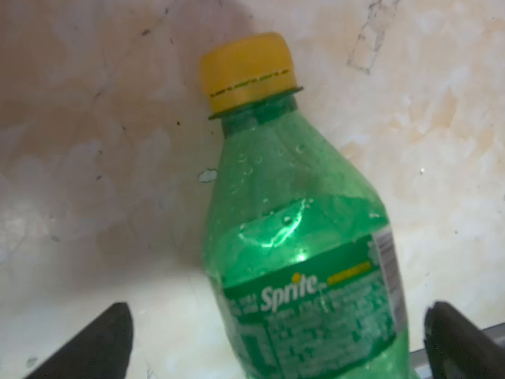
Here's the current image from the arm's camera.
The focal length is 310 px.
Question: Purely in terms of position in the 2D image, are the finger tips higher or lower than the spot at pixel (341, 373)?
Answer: higher

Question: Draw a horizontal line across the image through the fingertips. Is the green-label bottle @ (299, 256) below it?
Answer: no

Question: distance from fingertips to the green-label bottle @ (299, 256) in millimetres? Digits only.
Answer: 25

